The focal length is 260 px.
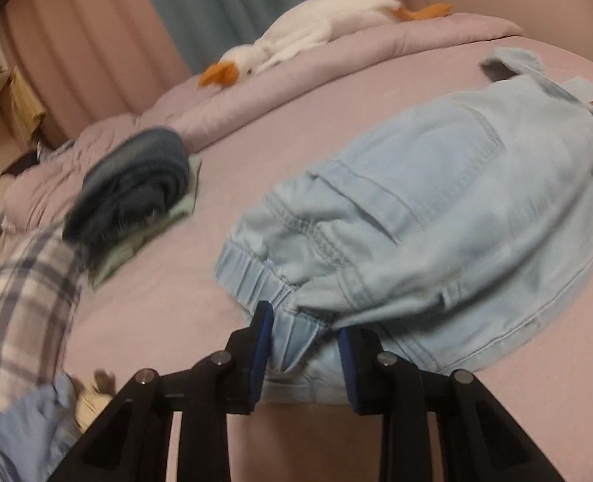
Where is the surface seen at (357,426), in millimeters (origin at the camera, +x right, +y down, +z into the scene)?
(27, 85, 93)

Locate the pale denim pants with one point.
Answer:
[453, 206]

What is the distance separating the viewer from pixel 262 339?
9.2cm

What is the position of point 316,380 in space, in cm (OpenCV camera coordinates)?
(0.9, 6.8, 11.3)

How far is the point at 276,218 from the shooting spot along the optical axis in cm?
14.5

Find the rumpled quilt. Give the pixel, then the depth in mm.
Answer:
(369,51), 459 mm

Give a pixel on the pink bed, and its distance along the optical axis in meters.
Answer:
(180, 307), 0.190 meters

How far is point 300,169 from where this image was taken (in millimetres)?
263

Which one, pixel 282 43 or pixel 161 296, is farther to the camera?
pixel 282 43

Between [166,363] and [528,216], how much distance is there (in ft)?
0.79

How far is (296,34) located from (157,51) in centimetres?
79.1

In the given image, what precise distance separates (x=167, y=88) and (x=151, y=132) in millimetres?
1014

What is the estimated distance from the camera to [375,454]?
0.08 meters

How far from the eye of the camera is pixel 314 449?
9.1 centimetres

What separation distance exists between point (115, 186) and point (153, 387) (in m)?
0.28

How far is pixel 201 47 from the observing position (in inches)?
36.52

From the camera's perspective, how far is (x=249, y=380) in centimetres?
7.1

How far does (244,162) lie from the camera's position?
1.110ft

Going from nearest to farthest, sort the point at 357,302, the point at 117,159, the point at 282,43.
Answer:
the point at 357,302 → the point at 117,159 → the point at 282,43
